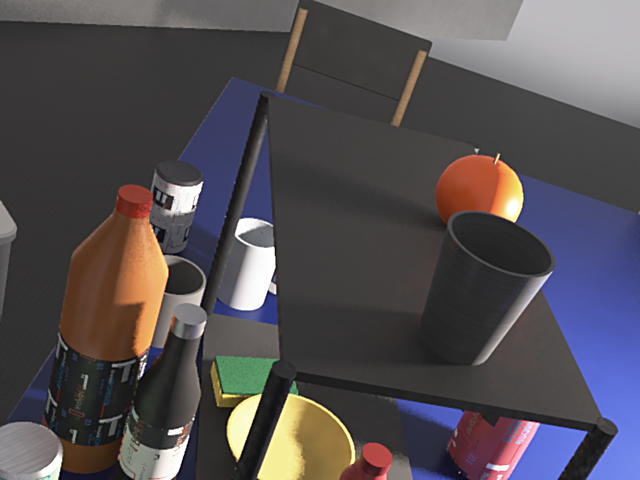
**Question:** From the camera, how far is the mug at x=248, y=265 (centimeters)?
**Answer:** 114.3 centimeters.

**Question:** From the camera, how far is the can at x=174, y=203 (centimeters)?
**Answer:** 118.5 centimeters.

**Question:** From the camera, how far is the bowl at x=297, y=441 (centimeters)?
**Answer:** 98.9 centimeters.

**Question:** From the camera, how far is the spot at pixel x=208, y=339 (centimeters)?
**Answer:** 109.6 centimeters.

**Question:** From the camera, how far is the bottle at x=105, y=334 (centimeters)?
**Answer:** 78.4 centimeters.

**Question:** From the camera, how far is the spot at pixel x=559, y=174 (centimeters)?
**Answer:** 433.1 centimeters.

